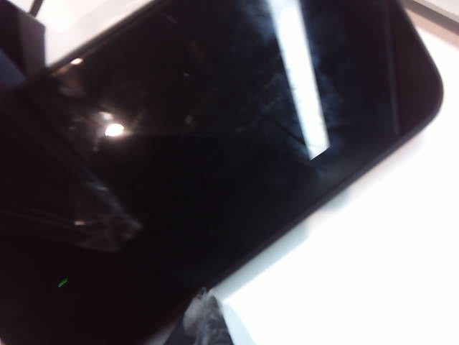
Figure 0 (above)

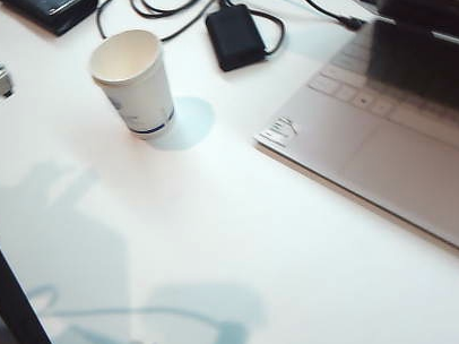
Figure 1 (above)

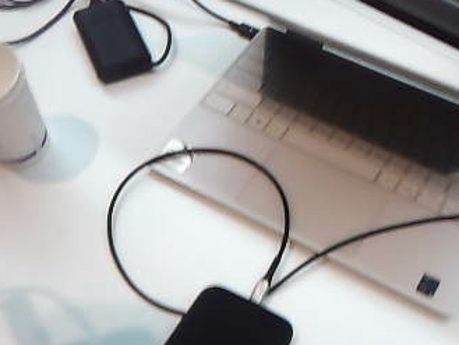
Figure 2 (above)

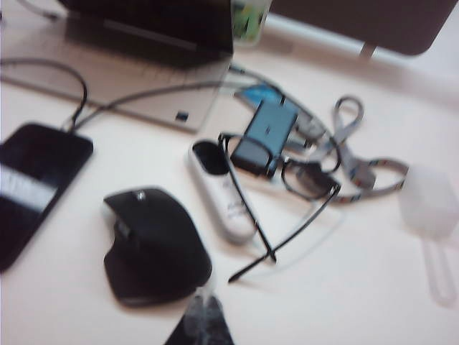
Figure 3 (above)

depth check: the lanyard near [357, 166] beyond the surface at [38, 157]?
yes
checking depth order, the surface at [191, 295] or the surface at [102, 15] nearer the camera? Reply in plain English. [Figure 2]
The surface at [191, 295] is closer to the camera.
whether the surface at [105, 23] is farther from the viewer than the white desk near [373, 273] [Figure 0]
yes
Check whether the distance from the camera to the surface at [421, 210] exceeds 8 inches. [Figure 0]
no
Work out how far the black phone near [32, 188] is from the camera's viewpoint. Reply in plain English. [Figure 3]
It's about 12 inches away.
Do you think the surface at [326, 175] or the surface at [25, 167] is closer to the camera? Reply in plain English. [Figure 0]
The surface at [25, 167], I think.
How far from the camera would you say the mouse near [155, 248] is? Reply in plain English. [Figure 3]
About 10 inches from the camera.
